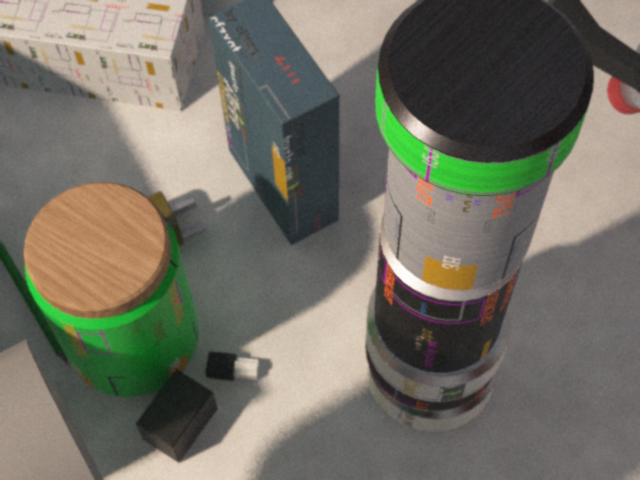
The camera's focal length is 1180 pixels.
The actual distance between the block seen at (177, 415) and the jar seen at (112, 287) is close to 11.6 cm.
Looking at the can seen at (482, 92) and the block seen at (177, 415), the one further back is the block.
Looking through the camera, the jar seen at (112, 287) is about 66.2 cm away.
